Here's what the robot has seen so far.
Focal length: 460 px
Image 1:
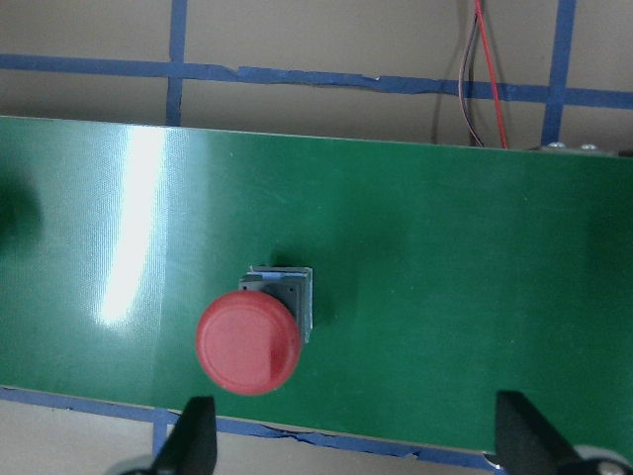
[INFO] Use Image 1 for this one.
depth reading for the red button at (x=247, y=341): 166 mm
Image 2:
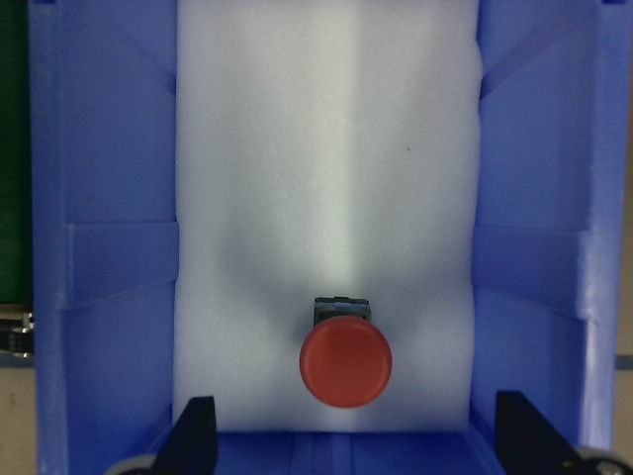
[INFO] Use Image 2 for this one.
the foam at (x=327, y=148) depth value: 261 mm
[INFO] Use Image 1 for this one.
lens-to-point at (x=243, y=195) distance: 229 mm
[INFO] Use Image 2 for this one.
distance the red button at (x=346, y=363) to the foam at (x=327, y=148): 126 mm
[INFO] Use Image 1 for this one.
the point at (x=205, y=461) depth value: 132 mm
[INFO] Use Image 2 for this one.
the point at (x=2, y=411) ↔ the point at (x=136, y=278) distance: 186 mm
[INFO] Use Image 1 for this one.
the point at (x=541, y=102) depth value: 276 mm
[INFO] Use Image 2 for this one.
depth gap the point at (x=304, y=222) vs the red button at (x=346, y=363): 76 mm
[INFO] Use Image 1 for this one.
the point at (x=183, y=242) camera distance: 235 mm
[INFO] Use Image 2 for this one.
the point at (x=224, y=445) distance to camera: 256 mm
